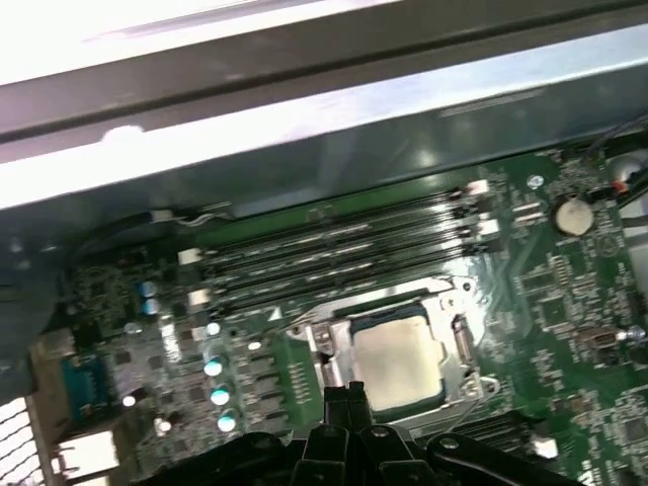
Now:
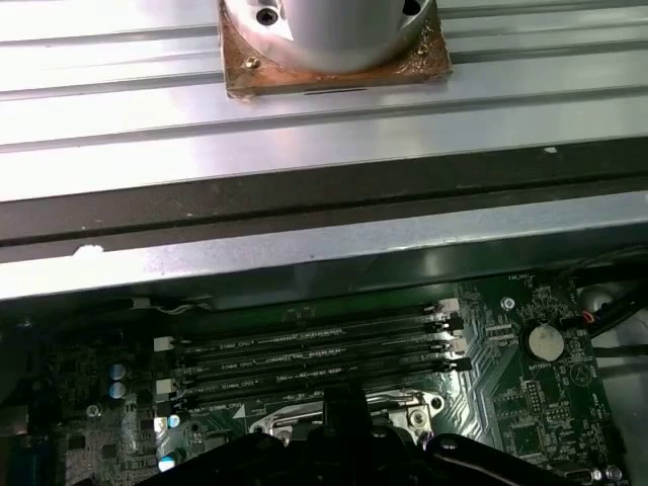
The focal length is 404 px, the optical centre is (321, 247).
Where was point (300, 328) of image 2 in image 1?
[324, 227]
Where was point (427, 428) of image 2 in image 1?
[458, 311]
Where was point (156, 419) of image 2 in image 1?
[194, 330]
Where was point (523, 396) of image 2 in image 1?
[551, 271]
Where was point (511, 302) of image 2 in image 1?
[539, 179]
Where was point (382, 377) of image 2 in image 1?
[412, 266]
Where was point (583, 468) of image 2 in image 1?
[608, 331]
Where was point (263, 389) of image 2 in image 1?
[295, 290]
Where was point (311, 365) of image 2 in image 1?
[340, 262]
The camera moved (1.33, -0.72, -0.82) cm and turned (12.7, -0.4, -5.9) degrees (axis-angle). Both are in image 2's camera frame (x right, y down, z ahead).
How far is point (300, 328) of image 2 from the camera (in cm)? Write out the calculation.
Match in image 1: (324, 227)
Lens distortion: small
Without the rotation = (324, 227) rotated by (-12.7, 0.4, 5.9) degrees = (324, 318)
Shift in x = 324 - 300 = 24 px
Pixels from centre = 324 - 321 = 3 px
Depth = (focal length * move right - pixels from centre * move ahead) / shift = (404 * 1.33 - 3 * (-0.82)) / 24 = (537.32 - (-2.46)) / 24 = 539.78 / 24 = 22.5 cm
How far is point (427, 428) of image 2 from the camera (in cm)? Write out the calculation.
Match in image 1: (458, 311)
Lens distortion: small
Without the rotation = (458, 311) rotated by (-12.7, 0.4, 5.9) degrees = (458, 423)
Shift in x = 458 - 427 = 31 px
Pixels from centre = 458 - 321 = 137 px
Depth = (focal length * move right - pixels from centre * move ahead) / shift = (404 * 1.33 - 137 * (-0.82)) / 31 = (537.32 - (-112.34)) / 31 = 649.66 / 31 = 21.0 cm
